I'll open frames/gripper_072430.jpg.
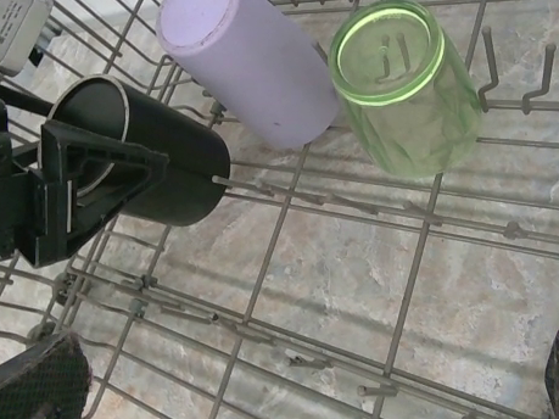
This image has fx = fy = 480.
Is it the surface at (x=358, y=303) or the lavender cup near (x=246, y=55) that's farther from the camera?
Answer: The surface at (x=358, y=303)
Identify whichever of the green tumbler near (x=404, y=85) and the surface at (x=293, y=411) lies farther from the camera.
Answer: The surface at (x=293, y=411)
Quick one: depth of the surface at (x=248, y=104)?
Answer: 312 mm
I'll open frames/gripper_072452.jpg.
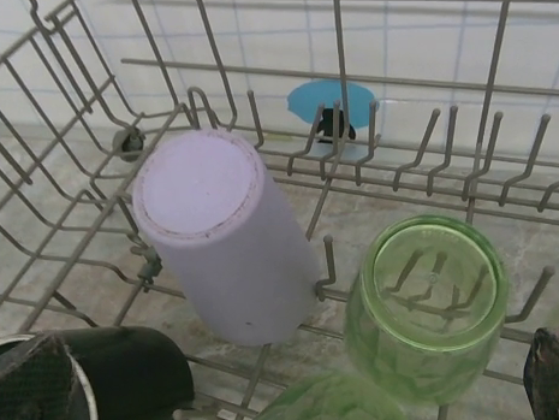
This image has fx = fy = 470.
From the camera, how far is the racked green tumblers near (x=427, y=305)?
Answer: 207 mm
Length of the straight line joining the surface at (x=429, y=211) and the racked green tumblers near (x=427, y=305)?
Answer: 194 mm
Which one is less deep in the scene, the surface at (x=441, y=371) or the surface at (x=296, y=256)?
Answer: The surface at (x=441, y=371)
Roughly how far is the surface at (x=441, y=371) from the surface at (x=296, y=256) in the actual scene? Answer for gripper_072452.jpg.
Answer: 91 mm
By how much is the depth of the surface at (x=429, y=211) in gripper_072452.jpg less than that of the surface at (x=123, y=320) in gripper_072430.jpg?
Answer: 60 mm
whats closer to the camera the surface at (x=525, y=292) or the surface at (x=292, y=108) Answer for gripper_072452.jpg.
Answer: The surface at (x=525, y=292)
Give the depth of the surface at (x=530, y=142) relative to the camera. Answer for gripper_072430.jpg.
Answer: 318 mm
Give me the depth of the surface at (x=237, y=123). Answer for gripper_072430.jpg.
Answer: 466 mm
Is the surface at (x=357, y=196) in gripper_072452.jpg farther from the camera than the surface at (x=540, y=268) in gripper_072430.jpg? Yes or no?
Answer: Yes
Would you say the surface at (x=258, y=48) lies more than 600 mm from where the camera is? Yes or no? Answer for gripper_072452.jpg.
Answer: No
